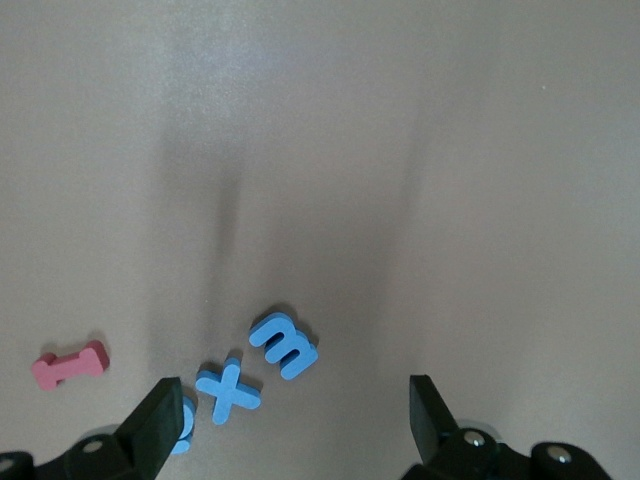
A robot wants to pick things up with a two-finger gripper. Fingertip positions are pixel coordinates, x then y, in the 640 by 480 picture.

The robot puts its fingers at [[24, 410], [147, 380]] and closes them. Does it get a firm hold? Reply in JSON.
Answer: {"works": false, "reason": "misses"}

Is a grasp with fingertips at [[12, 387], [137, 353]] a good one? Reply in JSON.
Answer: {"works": true}

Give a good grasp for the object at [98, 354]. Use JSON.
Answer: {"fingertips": [[7, 377], [135, 346]]}

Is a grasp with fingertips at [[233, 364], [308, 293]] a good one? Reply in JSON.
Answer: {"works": false, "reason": "blocked"}

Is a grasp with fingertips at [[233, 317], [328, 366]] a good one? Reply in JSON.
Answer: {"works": true}

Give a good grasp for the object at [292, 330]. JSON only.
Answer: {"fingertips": [[271, 301], [299, 381]]}

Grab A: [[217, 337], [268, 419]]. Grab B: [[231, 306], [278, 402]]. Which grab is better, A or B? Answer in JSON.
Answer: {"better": "A", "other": "slips"}

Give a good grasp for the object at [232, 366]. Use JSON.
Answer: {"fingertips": [[174, 378], [274, 409]]}

